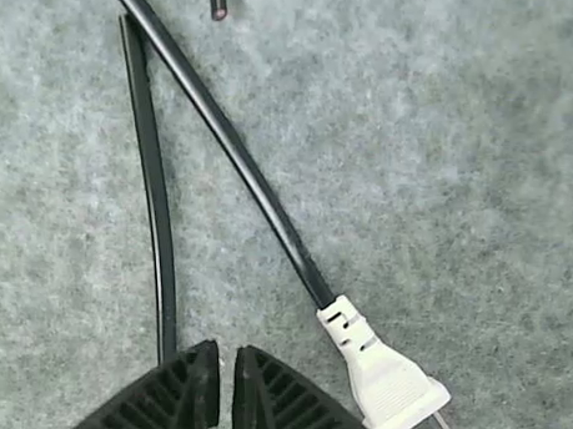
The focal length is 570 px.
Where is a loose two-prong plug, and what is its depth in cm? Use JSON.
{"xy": [386, 384], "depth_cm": 15.1}
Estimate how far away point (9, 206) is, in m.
0.148
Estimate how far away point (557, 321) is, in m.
0.165
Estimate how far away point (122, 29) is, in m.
0.144
